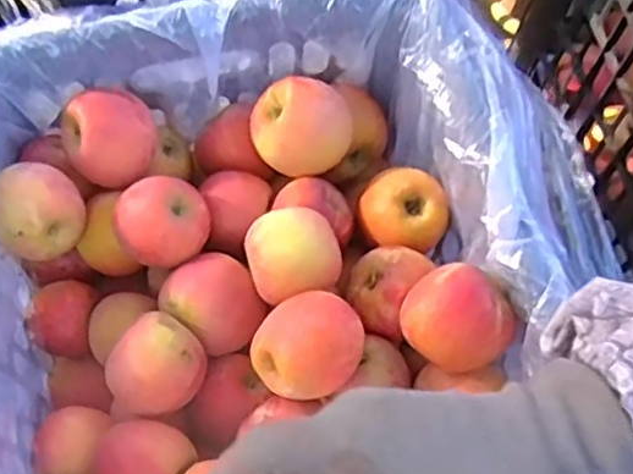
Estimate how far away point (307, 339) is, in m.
0.426
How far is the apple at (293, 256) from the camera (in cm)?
47.6
